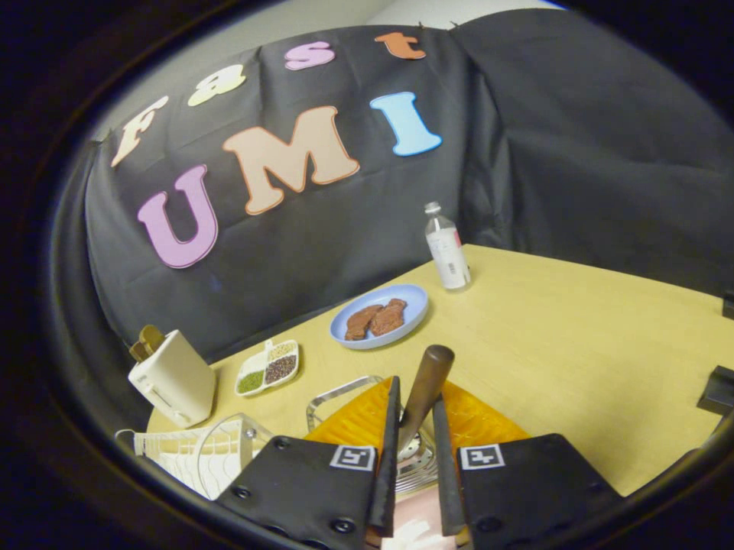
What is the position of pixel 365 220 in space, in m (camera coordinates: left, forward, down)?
(0.010, 0.750, -0.191)

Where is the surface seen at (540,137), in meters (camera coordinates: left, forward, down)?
(-0.575, 0.602, -0.588)

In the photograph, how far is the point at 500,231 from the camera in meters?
0.81

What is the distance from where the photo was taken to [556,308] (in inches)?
12.23

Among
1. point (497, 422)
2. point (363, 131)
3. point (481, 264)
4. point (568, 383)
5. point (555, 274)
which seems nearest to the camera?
point (497, 422)

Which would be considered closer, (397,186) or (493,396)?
(493,396)

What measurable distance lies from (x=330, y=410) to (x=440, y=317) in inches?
10.52

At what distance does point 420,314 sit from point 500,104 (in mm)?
986

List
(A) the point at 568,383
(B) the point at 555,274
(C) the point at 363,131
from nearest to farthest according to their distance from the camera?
(A) the point at 568,383 → (B) the point at 555,274 → (C) the point at 363,131

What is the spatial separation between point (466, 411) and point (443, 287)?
0.48 m

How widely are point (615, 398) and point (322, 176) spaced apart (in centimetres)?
83.3

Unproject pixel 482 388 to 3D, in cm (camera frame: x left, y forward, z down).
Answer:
(-12.6, 23.8, 15.2)

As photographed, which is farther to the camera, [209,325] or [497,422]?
[209,325]

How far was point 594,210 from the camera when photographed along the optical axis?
21.43 inches

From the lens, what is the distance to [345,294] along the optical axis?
2.616 ft

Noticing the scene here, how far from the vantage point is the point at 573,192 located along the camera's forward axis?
23.36 inches

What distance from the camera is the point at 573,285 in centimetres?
33.7

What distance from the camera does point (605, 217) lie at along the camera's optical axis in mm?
511

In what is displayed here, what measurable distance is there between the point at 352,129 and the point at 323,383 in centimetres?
77.9

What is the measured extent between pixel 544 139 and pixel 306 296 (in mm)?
1027

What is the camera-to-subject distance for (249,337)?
0.74m

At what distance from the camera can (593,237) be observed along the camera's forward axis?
0.58 metres
